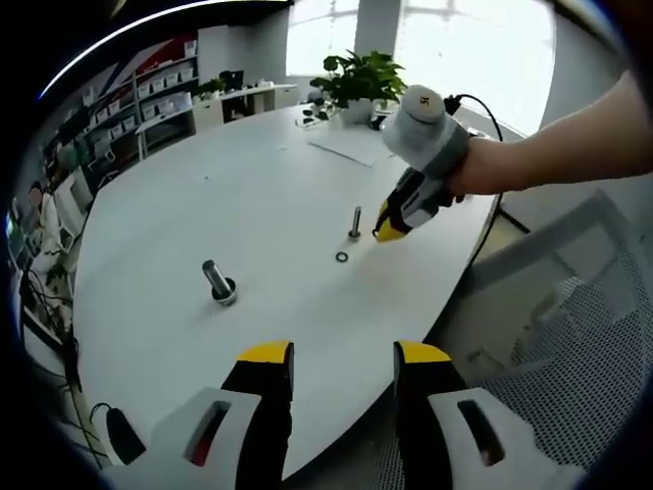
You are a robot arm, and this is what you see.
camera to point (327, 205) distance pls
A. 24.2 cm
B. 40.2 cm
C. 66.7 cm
B
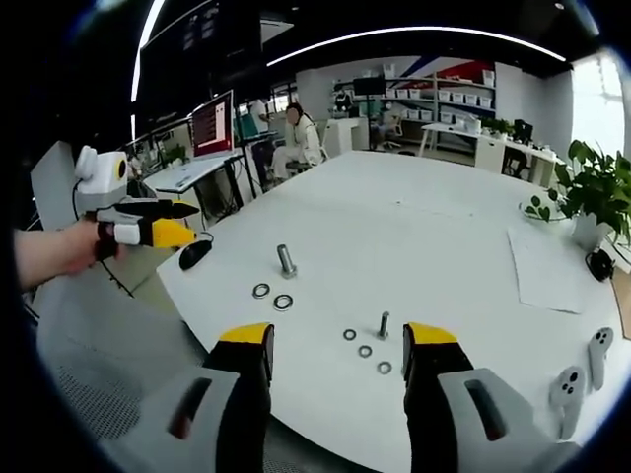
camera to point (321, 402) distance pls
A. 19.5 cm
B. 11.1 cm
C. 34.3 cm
A
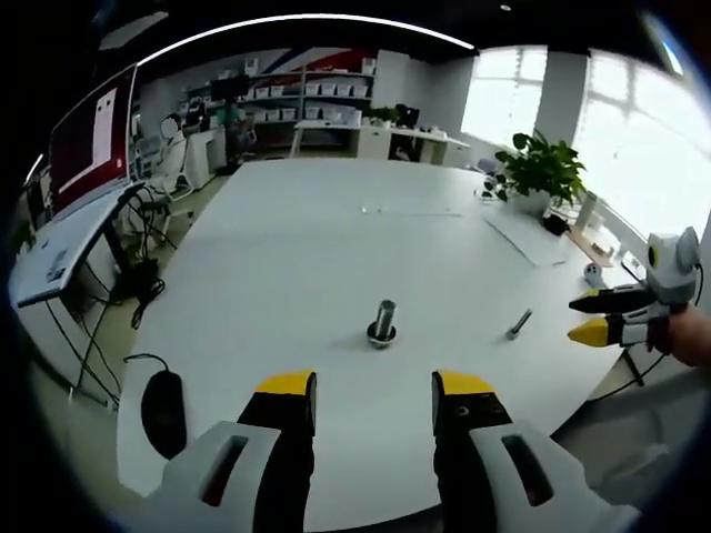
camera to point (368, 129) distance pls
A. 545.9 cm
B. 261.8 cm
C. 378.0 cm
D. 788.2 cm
B
